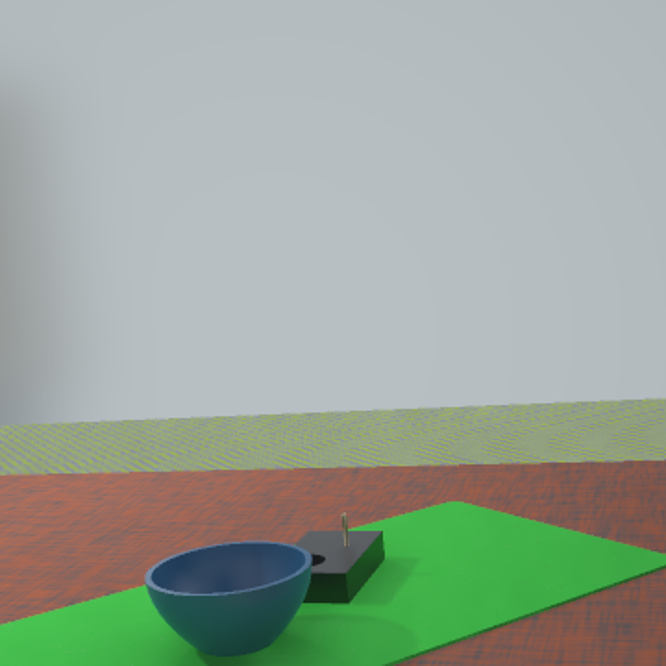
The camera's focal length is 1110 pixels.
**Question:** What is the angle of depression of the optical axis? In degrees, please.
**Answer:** 6

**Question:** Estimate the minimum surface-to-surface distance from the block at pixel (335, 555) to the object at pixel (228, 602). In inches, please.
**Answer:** 1.1

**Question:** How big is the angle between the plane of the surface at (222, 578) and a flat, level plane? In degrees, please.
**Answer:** 63

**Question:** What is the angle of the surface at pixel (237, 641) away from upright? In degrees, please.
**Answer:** 39

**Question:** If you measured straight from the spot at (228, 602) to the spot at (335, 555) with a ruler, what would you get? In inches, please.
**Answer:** 7.7

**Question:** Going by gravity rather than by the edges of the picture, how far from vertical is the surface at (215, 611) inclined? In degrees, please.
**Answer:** 15

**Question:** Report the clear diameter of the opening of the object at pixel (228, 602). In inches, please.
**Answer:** 4.9

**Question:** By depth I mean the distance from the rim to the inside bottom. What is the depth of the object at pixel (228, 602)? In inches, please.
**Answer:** 2.3

